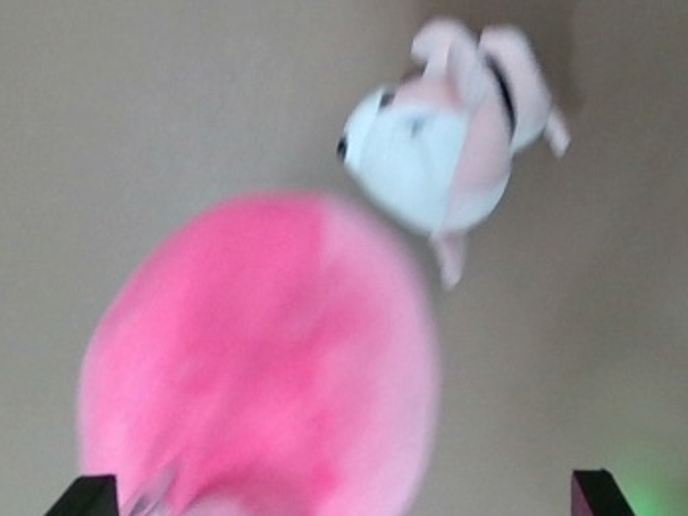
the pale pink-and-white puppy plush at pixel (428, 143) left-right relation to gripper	Right
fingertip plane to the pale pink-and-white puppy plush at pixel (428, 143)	32 centimeters
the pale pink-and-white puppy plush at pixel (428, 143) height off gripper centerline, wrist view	Up: 6 centimeters
